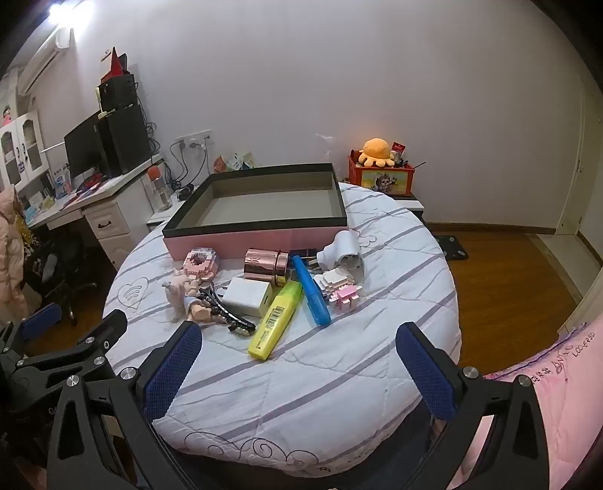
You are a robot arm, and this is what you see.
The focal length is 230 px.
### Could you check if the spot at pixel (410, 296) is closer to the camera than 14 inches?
yes

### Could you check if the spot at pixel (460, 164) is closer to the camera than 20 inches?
no

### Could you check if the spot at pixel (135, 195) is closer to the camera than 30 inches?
no

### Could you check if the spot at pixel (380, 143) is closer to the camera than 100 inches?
yes

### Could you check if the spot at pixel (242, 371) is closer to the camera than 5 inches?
no

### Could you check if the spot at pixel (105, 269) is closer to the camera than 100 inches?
yes

